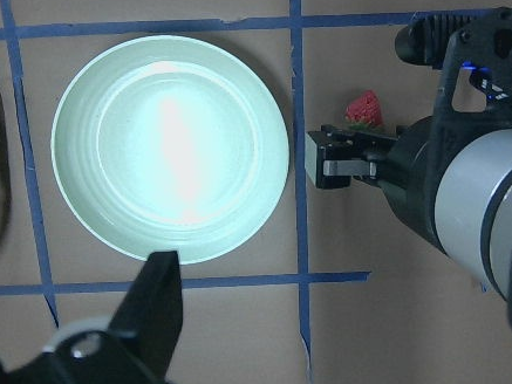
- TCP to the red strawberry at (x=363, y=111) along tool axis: 30.7 cm
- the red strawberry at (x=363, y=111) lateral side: Right
